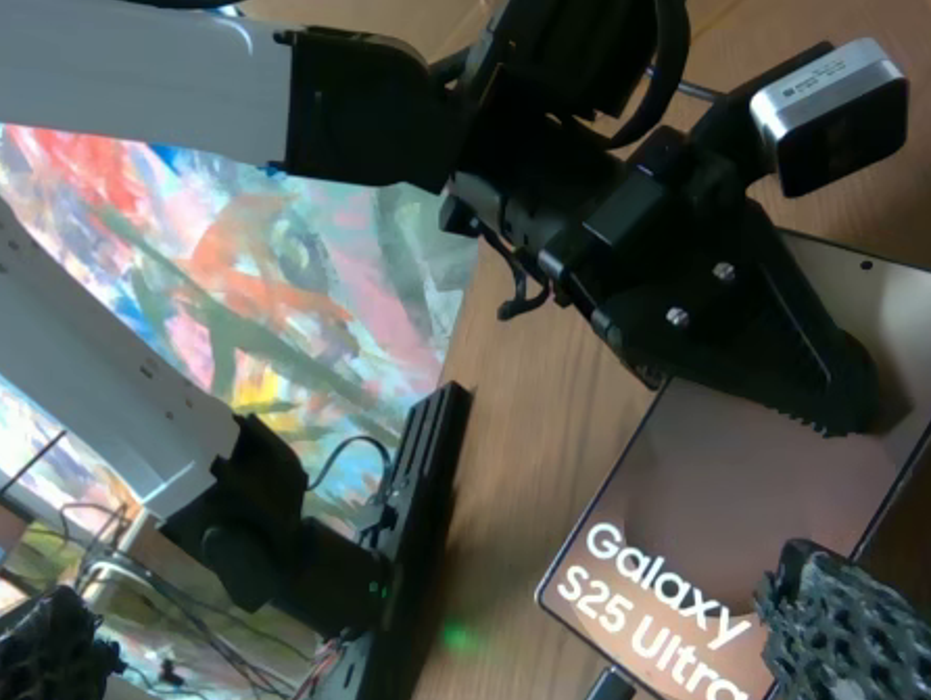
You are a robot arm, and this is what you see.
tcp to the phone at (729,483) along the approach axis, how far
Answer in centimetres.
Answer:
Approximately 10.9 centimetres.
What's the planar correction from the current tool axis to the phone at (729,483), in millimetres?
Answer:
102 millimetres to the right, 51 millimetres down.
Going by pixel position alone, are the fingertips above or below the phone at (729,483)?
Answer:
Below.
